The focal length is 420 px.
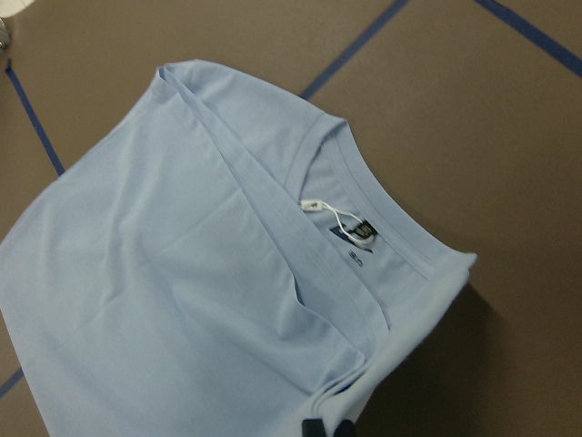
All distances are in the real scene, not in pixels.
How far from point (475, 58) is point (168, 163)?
27.8 centimetres

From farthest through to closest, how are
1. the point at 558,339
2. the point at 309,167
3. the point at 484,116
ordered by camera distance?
the point at 309,167
the point at 484,116
the point at 558,339

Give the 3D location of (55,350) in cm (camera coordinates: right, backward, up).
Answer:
(-23.2, -41.1, -13.1)

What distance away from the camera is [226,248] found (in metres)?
0.360

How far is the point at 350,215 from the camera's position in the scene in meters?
0.326

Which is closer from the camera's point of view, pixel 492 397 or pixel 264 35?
pixel 492 397

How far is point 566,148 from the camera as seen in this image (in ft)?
0.918

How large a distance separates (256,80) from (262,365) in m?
0.244

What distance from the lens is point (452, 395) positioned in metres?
0.276

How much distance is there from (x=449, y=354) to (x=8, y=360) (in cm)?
43.0

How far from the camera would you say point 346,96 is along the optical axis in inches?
13.80

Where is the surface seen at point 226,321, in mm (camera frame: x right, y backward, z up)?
(-53, -345, -86)

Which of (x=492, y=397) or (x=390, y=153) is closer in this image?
(x=492, y=397)

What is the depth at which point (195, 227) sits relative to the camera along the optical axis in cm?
37.8

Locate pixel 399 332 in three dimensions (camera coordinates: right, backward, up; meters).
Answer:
(0.064, -0.249, -0.068)

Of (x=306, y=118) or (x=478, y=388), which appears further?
(x=306, y=118)

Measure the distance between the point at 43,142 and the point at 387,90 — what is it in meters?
0.391

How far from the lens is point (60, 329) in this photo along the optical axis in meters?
0.414

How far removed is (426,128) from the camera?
1.046 ft

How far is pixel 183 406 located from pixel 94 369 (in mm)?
104

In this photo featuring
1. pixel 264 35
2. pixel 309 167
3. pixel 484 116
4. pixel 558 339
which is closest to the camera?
pixel 558 339

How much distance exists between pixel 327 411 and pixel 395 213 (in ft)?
0.543

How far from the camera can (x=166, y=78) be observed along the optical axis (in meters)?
0.423
